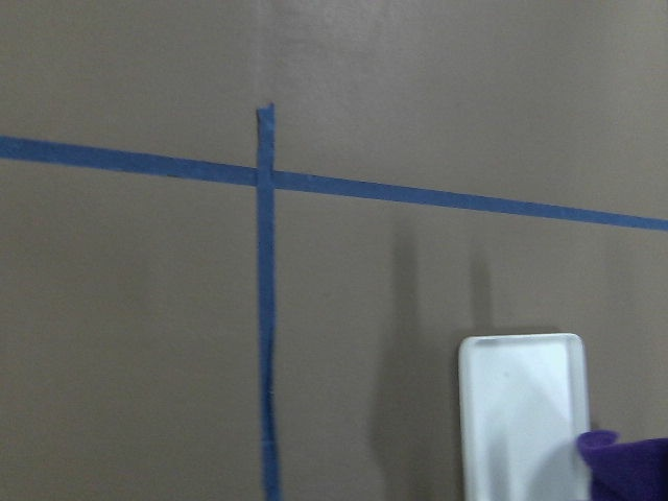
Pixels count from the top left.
(1) If you stretched a string from the spot at pixel (x=113, y=137) straight to the spot at pixel (x=89, y=137), how long would it be, in centimeters? Just the number.
Solution: 1.0
(2) which one is more distant the spot at pixel (x=622, y=329) or the spot at pixel (x=89, y=137)
Solution: spot at pixel (x=622, y=329)
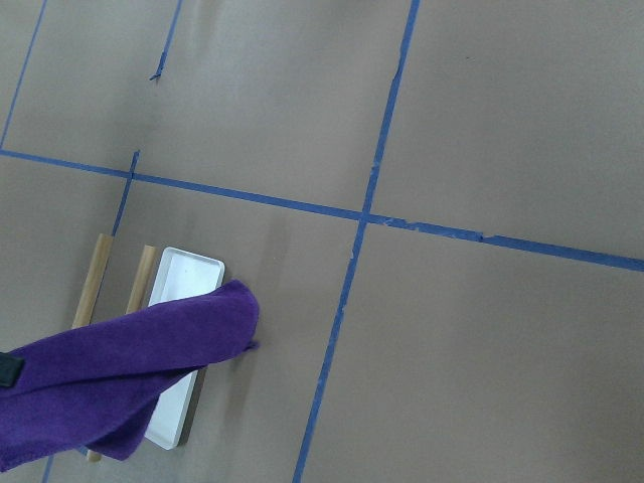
(3) If you stretched a string from the spot at pixel (x=448, y=275) straight to the spot at pixel (x=43, y=176), how long would it be, in centimeters? Just the number.
Solution: 73.2
(4) which one is more distant the spot at pixel (x=448, y=275) or the spot at pixel (x=295, y=325)
Solution: spot at pixel (x=295, y=325)
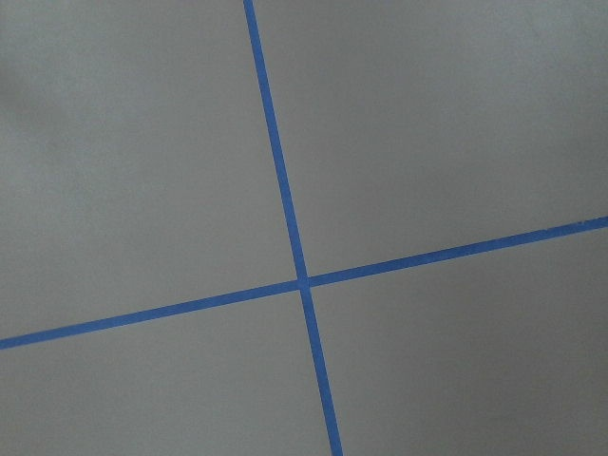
(5) If you stretched a string from the spot at pixel (x=434, y=407) straight to the spot at pixel (x=123, y=431), how long would it be, in centimeters? Just the number.
Solution: 28.7
